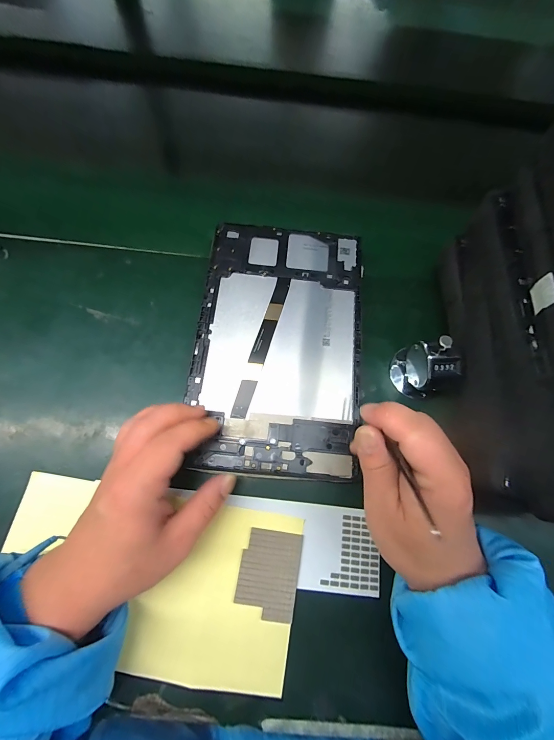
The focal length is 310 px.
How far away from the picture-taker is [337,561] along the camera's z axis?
253 mm

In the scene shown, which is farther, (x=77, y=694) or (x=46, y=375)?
(x=46, y=375)

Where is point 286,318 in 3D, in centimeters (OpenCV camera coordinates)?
(0.9, -4.9, 29.0)

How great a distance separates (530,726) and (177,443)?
246 mm

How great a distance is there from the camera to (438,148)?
0.781 m

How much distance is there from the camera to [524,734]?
16.1cm

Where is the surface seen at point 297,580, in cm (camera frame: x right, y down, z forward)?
(1.7, 17.0, 24.7)

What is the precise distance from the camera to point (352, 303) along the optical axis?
0.969 ft

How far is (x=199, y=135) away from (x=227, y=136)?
0.080m

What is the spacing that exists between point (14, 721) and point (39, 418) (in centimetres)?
19.7

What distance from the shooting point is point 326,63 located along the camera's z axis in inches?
42.23

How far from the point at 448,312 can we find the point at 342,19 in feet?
4.153

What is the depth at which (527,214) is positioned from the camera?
21.5 centimetres

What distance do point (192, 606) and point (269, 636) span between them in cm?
6.3

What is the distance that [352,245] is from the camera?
31.6 centimetres

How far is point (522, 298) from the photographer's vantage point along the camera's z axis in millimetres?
215

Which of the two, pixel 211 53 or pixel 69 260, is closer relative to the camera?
pixel 69 260

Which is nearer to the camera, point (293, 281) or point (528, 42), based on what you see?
point (293, 281)

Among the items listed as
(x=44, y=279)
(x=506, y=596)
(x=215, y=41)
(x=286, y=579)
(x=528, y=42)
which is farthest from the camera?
(x=215, y=41)

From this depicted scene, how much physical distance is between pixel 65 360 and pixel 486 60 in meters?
1.058

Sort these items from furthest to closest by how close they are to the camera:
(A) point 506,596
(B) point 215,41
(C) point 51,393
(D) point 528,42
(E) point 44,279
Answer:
1. (B) point 215,41
2. (D) point 528,42
3. (E) point 44,279
4. (C) point 51,393
5. (A) point 506,596

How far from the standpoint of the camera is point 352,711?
224mm

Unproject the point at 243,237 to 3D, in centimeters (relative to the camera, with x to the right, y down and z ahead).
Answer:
(-3.5, -13.7, 31.5)
